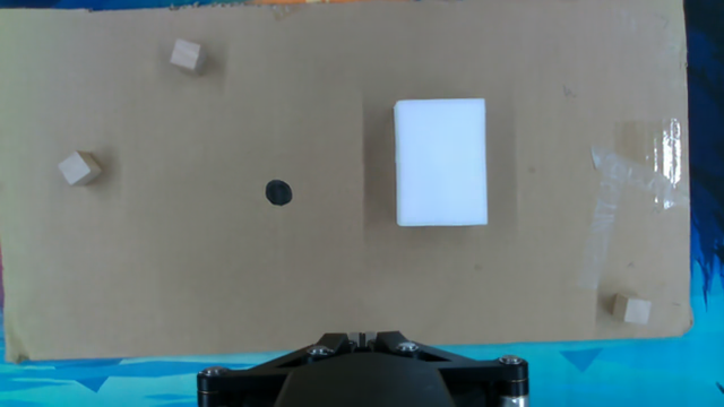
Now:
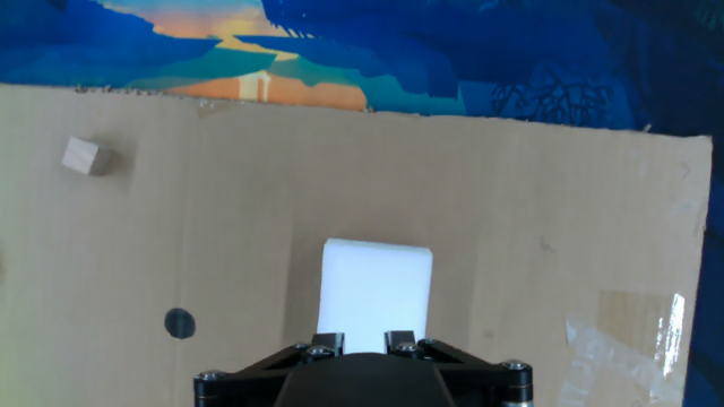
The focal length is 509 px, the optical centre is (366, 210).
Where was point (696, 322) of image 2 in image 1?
[691, 141]
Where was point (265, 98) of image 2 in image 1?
[327, 1]
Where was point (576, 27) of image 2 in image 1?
out of view
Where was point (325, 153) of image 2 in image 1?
[382, 37]
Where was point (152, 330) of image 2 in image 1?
[256, 202]
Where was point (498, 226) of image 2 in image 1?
[528, 81]
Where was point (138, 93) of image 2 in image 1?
[223, 5]
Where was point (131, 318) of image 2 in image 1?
[236, 194]
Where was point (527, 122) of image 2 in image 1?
out of view
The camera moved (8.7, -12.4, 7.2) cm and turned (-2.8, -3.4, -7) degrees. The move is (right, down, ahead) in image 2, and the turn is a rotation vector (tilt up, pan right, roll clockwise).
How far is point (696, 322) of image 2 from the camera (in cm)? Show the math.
Match in image 1: (691, 141)
Lens distortion: small
Corrected for the turn = (691, 141) rotated by (2.8, 3.4, 7) degrees = (745, 156)
Parallax in y = 156 - 322 = -166 px
Pixels from centre = 156 - 210 = -54 px
Depth = (focal length * move down - pixels from centre * move ahead) / parallax = (509 * (-12.4) - (-54) * 7.2) / (-166) = (-6311.6 - (-388.8)) / (-166) = -5922.8 / (-166) = 35.7 cm
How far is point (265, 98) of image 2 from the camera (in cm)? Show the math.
Match in image 1: (327, 1)
Lens distortion: small
Corrected for the turn = (327, 1) rotated by (2.8, 3.4, 7) degrees = (384, -30)
Parallax in y = -30 - 98 = -128 px
Pixels from centre = -30 - 210 = -240 px
Depth = (focal length * move down - pixels from centre * move ahead) / parallax = (509 * (-12.4) - (-240) * 7.2) / (-128) = (-6311.6 - (-1728)) / (-128) = -4583.6 / (-128) = 35.8 cm
